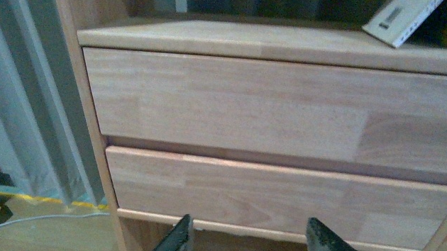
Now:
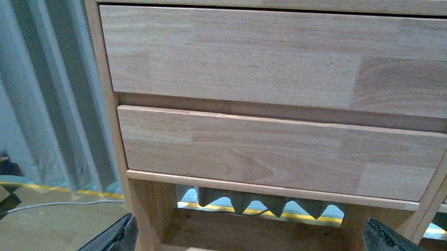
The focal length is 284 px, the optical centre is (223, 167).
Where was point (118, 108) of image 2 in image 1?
[107, 150]
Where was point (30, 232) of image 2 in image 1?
[22, 248]
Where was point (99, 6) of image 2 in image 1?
[83, 50]
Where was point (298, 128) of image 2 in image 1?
[298, 178]
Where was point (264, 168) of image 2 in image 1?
[261, 213]
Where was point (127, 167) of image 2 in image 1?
[117, 206]
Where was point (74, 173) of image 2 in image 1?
[67, 186]
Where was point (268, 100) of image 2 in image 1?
[267, 149]
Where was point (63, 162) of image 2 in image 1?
[55, 175]
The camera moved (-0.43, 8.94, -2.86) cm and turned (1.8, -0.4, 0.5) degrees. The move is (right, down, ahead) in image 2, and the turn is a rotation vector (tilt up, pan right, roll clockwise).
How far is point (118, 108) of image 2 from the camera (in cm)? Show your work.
Match in image 1: (107, 150)
Lens distortion: small
Corrected for the turn = (107, 150) rotated by (-1.8, 0.4, -0.5) degrees = (109, 160)
Disparity in y = 160 - 108 = 52 px
Pixels from centre = 160 - 167 = -7 px
Depth = (focal length * move down - pixels from centre * move ahead) / disparity = (284 * 8.94 - (-7) * (-2.86)) / 52 = (2538.96 - 20.02) / 52 = 2518.94 / 52 = 48.4 cm
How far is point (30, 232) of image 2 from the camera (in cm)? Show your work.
Match in image 1: (22, 248)
Lens distortion: small
Corrected for the turn = (22, 248) rotated by (-1.8, 0.4, -0.5) degrees = (24, 259)
Disparity in y = 259 - 232 = 27 px
Pixels from centre = 259 - 167 = 92 px
Depth = (focal length * move down - pixels from centre * move ahead) / disparity = (284 * 8.94 - 92 * (-2.86)) / 27 = (2538.96 - (-263.12)) / 27 = 2802.08 / 27 = 103.8 cm
